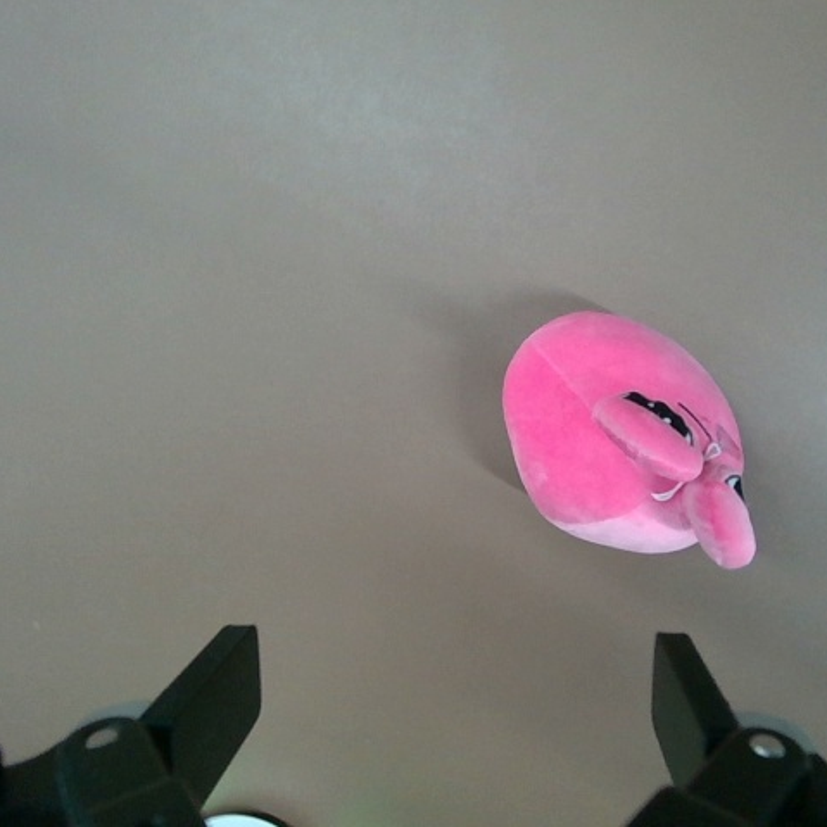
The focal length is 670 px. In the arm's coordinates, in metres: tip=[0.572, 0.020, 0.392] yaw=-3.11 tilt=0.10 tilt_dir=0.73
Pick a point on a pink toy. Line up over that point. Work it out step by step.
Pink toy: at (622, 425)
Where the gripper would land: (517, 444)
Offset right in the image ≈ 0.061 m
Offset up in the image ≈ 0.028 m
Image right, in the arm's axes = (cos(yaw), sin(yaw)) = (cos(-3.11), sin(-3.11)) = (-1.000, -0.032)
Image up, in the arm's axes = (-sin(yaw), cos(yaw)) = (0.032, -1.000)
Move = offset right * image right + offset up * image up = 0.061 * (-1.000, -0.032) + 0.028 * (0.032, -1.000) = (-0.060, -0.030) m
Goal = tip + move = (0.572, 0.020) + (-0.060, -0.030) = (0.512, -0.010) m
Length of the move = sqrt((-0.060)^2 + (-0.030)^2) = 0.067 m
Lined up before moving (within 0.02 m)? 0.067 >= 0.02, so no
